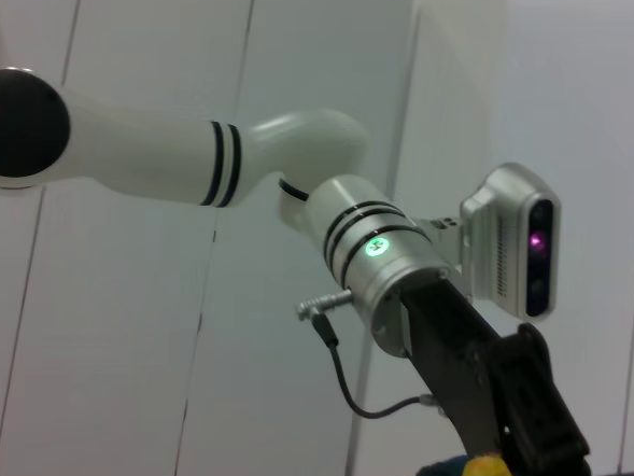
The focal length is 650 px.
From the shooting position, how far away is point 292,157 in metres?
0.42

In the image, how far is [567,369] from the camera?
66.5 cm

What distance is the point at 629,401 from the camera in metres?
0.58

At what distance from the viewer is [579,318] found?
662mm

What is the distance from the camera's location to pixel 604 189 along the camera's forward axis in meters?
0.65

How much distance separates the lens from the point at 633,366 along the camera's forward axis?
582 millimetres

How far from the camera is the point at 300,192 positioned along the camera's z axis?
0.43 metres

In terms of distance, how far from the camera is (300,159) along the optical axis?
42.5 centimetres

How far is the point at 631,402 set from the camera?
578mm
